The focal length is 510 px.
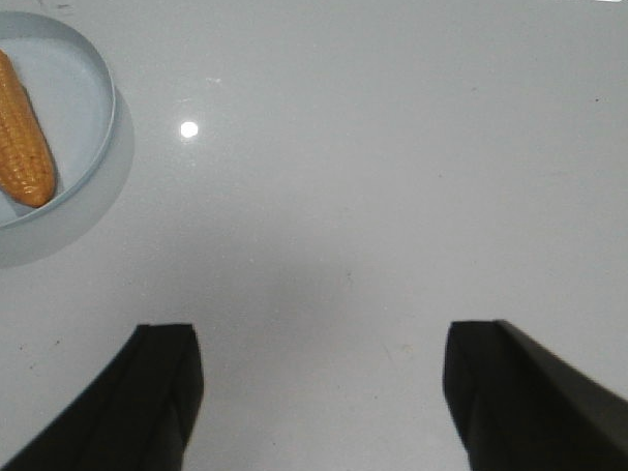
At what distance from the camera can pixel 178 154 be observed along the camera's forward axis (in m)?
0.390

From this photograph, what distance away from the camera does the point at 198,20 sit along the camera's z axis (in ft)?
1.415

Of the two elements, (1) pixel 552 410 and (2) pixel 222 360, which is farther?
(2) pixel 222 360

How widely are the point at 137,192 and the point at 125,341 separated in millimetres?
109

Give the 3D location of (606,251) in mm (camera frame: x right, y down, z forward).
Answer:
(214, 11, 378)

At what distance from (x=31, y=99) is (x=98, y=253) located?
143 millimetres

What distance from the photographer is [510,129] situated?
1.341ft

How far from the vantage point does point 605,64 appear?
433 millimetres

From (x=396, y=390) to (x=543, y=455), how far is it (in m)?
0.272

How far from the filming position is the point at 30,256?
36.0 centimetres

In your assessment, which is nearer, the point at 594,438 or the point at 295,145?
the point at 594,438

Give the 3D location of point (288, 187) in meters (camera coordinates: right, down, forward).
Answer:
(-0.020, -0.036, 0.384)

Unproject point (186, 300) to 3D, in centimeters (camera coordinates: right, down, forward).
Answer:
(-8.8, 4.5, 35.4)

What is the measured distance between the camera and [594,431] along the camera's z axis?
0.074m

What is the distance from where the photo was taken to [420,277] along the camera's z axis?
1.200 feet

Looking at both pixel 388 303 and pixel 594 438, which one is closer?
pixel 594 438

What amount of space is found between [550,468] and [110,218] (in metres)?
0.351

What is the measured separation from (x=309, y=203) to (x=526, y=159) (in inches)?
6.82

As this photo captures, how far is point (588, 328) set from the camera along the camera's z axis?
359 mm

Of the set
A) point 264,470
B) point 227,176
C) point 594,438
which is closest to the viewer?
point 594,438

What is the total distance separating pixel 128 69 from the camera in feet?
1.355

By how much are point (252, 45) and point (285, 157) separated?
109mm

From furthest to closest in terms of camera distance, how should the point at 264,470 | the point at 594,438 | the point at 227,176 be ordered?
the point at 227,176
the point at 264,470
the point at 594,438
